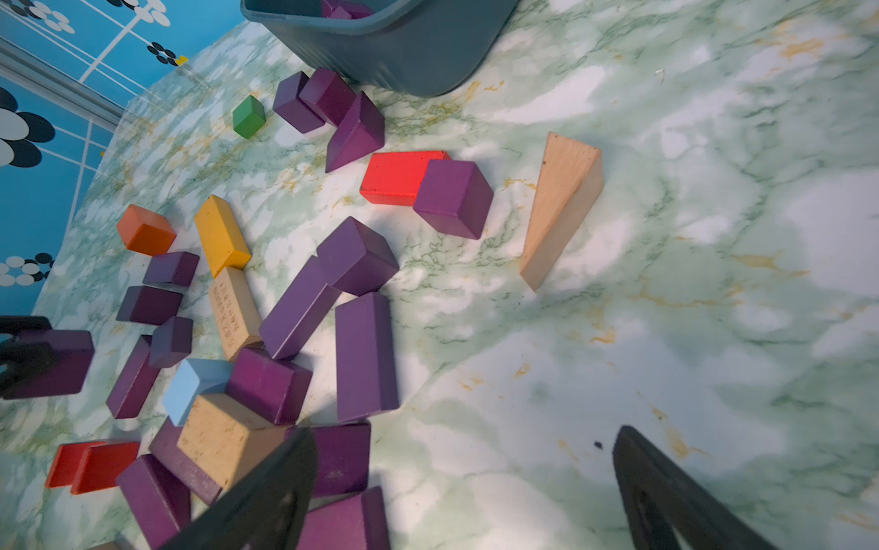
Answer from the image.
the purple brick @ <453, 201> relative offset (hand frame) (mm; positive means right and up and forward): -3, +48, +87
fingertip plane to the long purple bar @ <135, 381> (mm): 120
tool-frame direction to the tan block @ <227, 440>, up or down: down
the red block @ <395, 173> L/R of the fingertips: left
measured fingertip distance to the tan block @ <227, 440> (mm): 147
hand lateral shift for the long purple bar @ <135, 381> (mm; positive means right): -262
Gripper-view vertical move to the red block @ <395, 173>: up
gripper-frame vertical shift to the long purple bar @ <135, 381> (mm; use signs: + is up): -99
